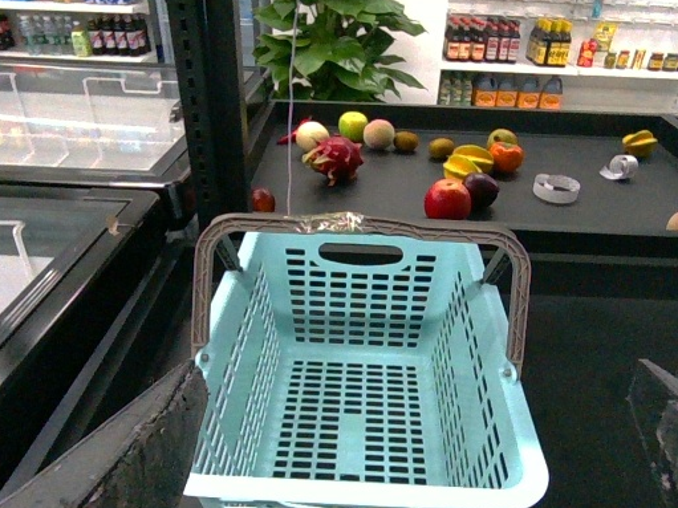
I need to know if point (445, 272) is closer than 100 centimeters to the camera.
Yes.
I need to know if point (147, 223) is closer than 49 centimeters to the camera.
No.
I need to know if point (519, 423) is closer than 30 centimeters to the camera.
No.
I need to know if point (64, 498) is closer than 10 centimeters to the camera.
Yes.
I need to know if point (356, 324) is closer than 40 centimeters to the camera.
No.
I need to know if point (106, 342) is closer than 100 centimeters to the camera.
Yes.
